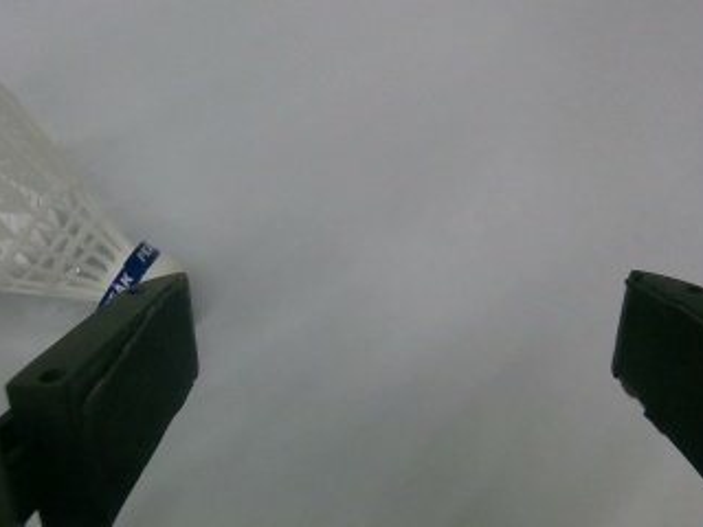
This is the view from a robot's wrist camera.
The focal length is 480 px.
The distance from the camera to the shuttlecock at [12, 236] comes out to 5.1 inches.
Checking the spot at [185, 139] against the spot at [596, 55], the one with less depth is the spot at [185, 139].
From the viewpoint of this photo, the spot at [225, 495] is 6.1 inches away.
In camera coordinates, the spot at [627, 176] has a depth of 8.9 inches.
The vector from the spot at [627, 176] to the shuttlecock at [12, 236] has a length of 9.7 inches.
As the crow flies, the spot at [225, 495] to the spot at [185, 139] is 5.1 inches.
The image puts the spot at [315, 36] at a depth of 8.3 inches.
Of the spot at [60, 143] and the spot at [671, 332], the camera is closer to the spot at [671, 332].
